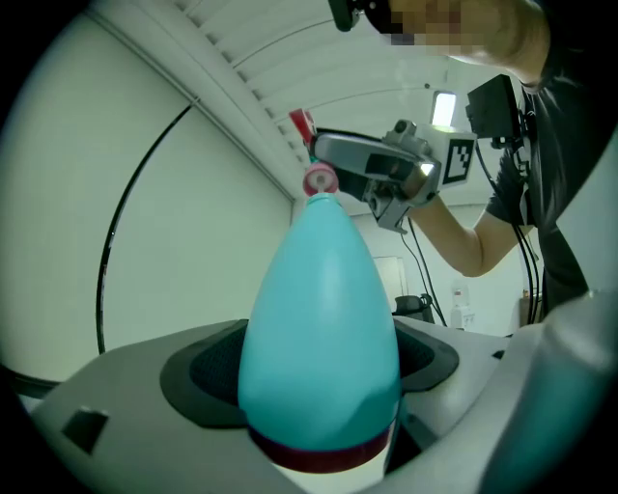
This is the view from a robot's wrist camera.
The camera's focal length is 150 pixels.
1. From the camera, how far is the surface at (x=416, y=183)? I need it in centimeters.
13.1cm.
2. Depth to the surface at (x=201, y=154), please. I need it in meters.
0.885m.
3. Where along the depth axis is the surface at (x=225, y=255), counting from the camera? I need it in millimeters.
1118mm.
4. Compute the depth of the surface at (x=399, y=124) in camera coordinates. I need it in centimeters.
13.9cm.
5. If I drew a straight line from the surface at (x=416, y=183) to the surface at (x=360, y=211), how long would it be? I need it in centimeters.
291.7cm.
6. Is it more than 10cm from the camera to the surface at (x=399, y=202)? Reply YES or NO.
YES.
